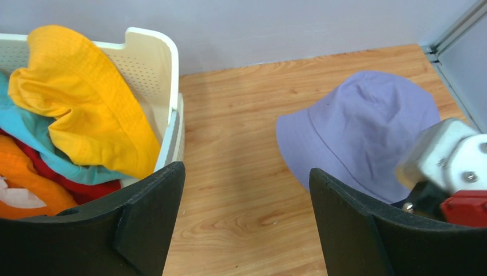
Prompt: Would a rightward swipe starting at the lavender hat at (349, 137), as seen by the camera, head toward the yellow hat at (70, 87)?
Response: No

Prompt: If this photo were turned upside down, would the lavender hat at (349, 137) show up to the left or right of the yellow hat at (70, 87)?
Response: Left

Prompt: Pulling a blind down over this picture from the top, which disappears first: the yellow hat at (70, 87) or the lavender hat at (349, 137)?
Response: The yellow hat

